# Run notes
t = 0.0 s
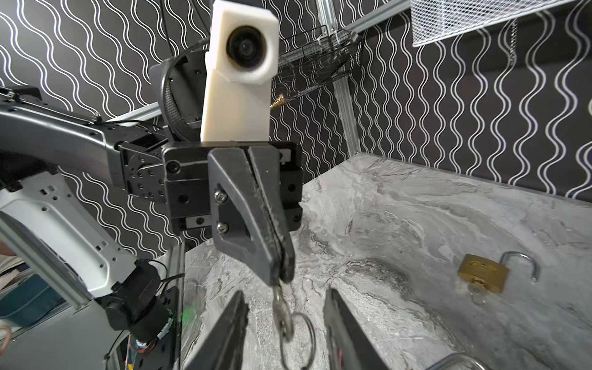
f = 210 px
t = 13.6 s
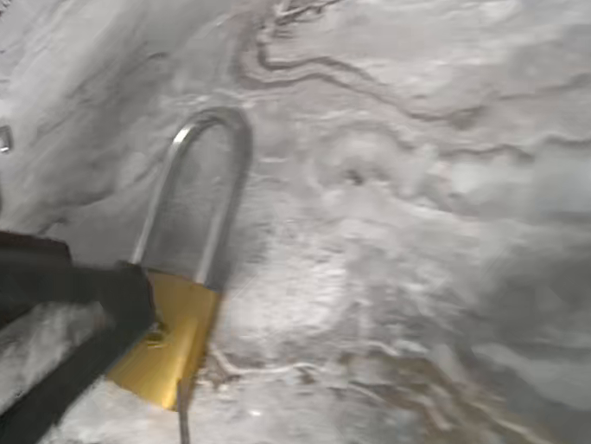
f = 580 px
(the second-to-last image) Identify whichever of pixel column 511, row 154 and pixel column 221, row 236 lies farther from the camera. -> pixel column 511, row 154
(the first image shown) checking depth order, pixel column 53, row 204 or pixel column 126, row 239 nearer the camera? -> pixel column 53, row 204
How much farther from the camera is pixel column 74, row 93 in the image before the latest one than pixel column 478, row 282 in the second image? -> 310 millimetres
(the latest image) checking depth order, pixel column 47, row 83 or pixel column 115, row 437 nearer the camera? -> pixel column 115, row 437
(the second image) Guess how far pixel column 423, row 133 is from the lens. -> about 193 millimetres
